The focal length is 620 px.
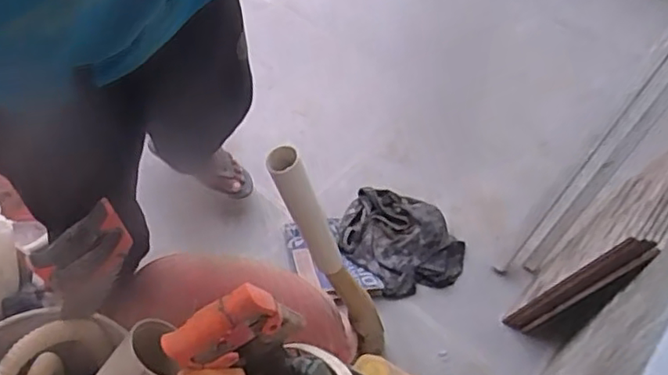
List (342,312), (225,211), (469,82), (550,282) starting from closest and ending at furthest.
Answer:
1. (342,312)
2. (550,282)
3. (225,211)
4. (469,82)

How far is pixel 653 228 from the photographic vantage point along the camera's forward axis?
3.377ft

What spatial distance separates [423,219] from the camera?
1.375 m

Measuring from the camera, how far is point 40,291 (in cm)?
97.0

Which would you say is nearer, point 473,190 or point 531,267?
point 531,267

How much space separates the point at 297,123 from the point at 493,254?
559mm

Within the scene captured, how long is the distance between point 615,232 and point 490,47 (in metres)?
0.883

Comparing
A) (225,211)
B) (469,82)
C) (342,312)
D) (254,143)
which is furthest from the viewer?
(469,82)

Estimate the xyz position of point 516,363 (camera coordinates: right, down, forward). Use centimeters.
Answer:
(33.3, 32.5, 124.4)

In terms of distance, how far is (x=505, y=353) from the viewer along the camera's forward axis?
1.258 metres

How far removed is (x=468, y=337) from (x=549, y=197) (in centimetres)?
37.4

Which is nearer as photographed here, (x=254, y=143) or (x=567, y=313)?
(x=567, y=313)

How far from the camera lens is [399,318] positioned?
4.213 ft

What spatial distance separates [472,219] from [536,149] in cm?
25.5

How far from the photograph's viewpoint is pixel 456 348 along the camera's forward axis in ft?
4.146

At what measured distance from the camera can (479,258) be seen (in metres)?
1.386

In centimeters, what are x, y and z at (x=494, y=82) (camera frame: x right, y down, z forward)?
(43.9, -29.8, 177.7)

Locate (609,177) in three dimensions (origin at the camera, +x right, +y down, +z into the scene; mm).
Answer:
(554, -26, 1352)

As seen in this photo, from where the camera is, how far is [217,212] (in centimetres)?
137.0

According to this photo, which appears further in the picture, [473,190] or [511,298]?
[473,190]

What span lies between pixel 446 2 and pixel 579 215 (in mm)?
974

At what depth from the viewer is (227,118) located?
3.239 feet

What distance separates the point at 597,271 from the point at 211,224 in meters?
0.750
